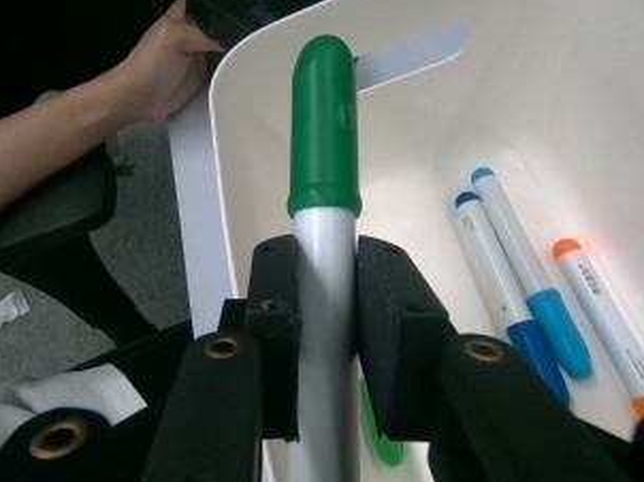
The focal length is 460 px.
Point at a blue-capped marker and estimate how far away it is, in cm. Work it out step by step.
Position in the image: (540, 295)
Edge pixels: (473, 171), (586, 377)
Span in pixels = √((586 - 473)² + (377 - 171)²) = 235 px
Actual span ≈ 13.2 cm
Depth = focal length × actual span / span in pixels = 460 × 13.2 / 235 = 25.8 cm
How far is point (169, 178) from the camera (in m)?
1.317
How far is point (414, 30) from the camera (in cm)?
23.1
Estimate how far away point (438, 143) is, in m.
0.302
